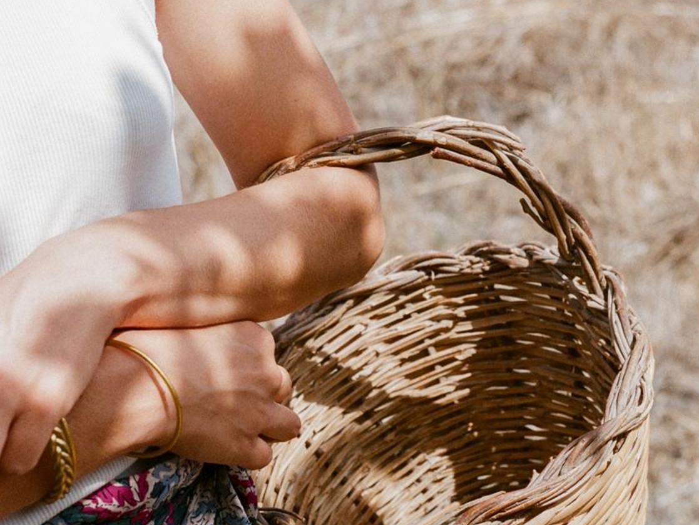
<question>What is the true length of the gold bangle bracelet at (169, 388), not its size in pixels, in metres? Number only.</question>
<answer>0.062</answer>
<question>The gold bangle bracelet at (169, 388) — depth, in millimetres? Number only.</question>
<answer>959</answer>
